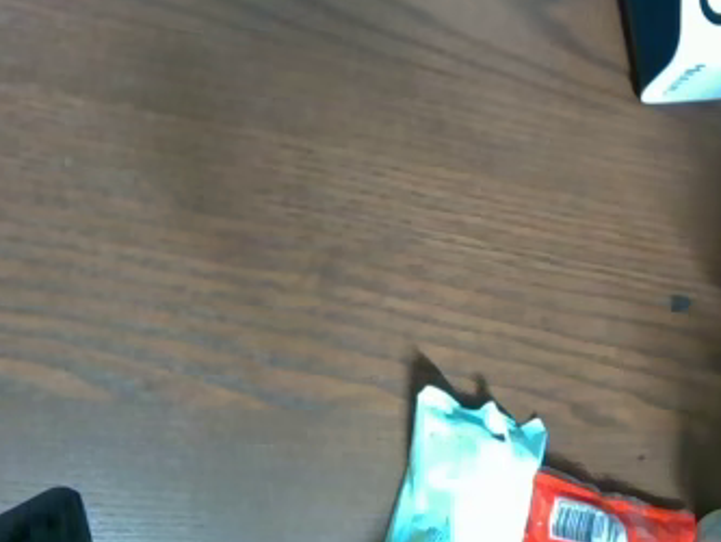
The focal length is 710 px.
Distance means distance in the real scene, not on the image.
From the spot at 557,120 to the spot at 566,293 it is 10.4 cm.
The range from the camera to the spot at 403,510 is 35.0 cm.
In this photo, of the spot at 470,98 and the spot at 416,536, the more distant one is the spot at 470,98.
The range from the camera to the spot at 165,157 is 35.8 cm.
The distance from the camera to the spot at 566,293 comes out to 40.0 cm.
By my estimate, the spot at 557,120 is 41.5 cm from the camera.
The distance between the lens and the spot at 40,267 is 33.8 cm.
